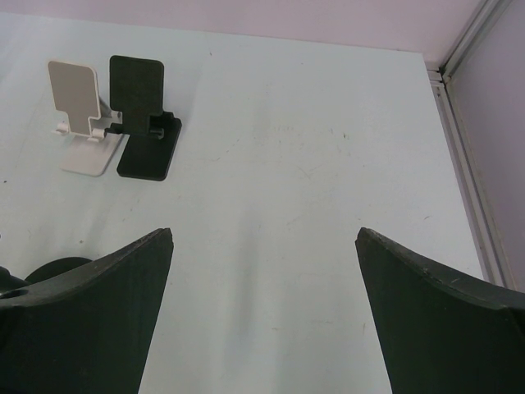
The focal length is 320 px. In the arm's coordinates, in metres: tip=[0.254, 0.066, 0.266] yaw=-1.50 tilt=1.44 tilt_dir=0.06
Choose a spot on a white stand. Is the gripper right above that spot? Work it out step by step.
White stand: at (92, 148)
Where the gripper would land: (257, 329)
Error right in the image ~ -0.242 m
Error up in the image ~ 0.243 m
Image right, in the arm's axes = (cos(yaw), sin(yaw)) = (cos(-1.50), sin(-1.50)) = (0.071, -0.997)
Image up, in the arm's axes = (-sin(yaw), cos(yaw)) = (0.997, 0.071)
Move = error right * image right + error up * image up = -0.242 * (0.071, -0.997) + 0.243 * (0.997, 0.071) = (0.225, 0.259) m
Goal = tip + move = (0.254, 0.066) + (0.225, 0.259) = (0.479, 0.325) m
Distance to move = sqrt(0.225**2 + 0.259**2) = 0.343 m
Lined up (within 0.02 m)? 0.343 >= 0.02, so no
